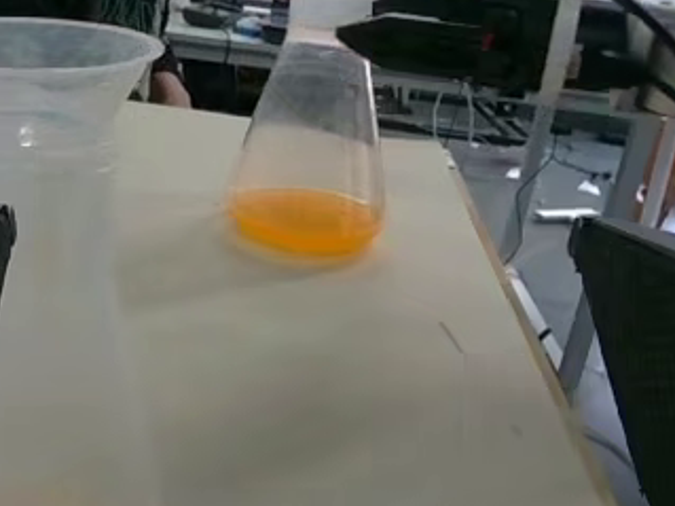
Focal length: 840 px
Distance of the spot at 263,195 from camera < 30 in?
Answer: Yep
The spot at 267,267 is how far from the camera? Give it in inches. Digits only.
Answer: 17.3
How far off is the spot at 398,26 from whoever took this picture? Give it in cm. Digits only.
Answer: 37.3
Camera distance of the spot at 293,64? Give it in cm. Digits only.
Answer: 41.7
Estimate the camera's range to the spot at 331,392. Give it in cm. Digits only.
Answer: 33.6
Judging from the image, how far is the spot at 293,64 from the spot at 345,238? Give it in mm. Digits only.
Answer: 95
